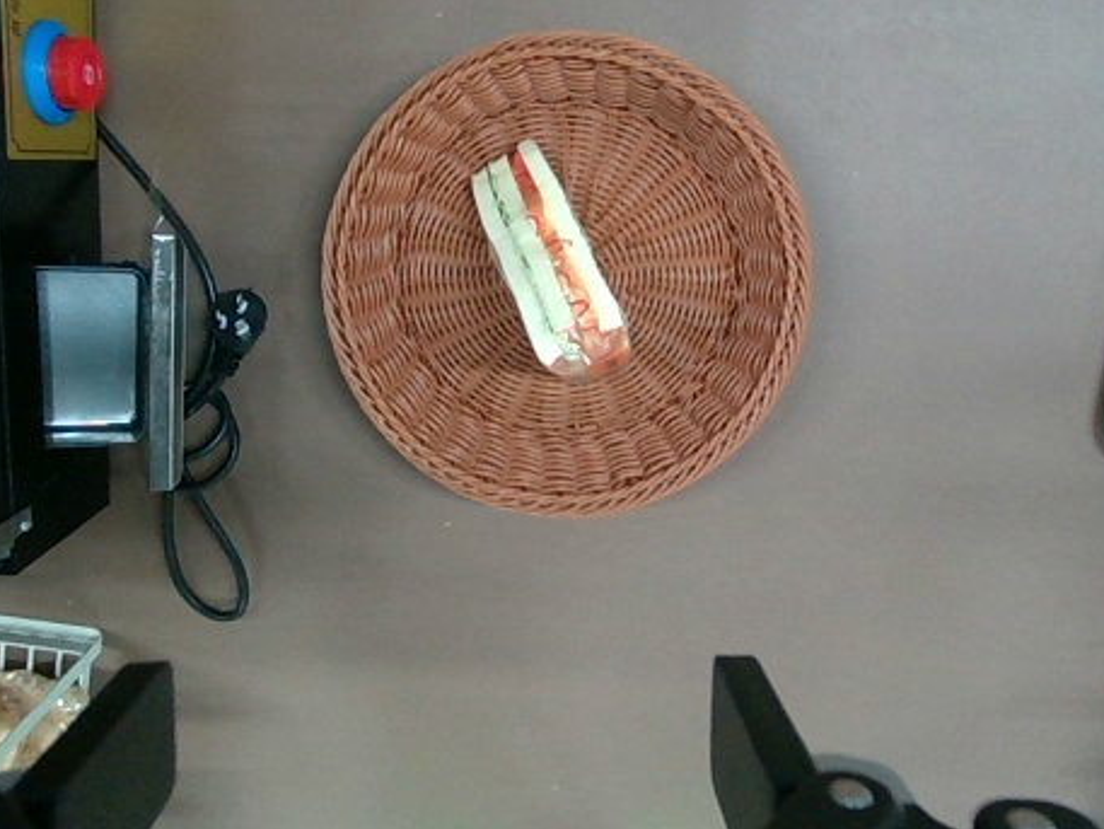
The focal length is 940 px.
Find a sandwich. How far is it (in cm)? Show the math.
Position in the image: (552, 264)
Edges: (506, 282), (588, 243)
Apparent span = √((588 − 506)² + (282 − 243)²) = 91 px
Physical span ≈ 5.1 cm
Depth = focal length × physical span / apparent span = 940 × 5.1 / 91 = 52.7 cm
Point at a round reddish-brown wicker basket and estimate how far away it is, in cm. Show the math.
Position in the image: (692, 170)
Edges: (320, 274), (810, 274)
Apparent span = 810 − 320 = 490 px
Physical span ≈ 29.0 cm
Depth = focal length × physical span / apparent span = 940 × 29.0 / 490 = 55.6 cm
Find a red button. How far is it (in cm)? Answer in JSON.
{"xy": [80, 76], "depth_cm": 51.4}
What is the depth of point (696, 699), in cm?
65.5
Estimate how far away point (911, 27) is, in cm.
59.3
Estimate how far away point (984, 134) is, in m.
0.603
